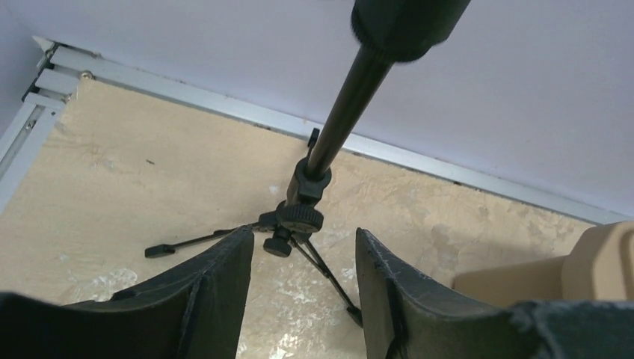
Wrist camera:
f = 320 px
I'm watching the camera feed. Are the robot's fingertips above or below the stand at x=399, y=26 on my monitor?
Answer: Below
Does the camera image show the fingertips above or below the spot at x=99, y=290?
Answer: Above
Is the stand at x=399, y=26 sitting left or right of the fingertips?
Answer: Right
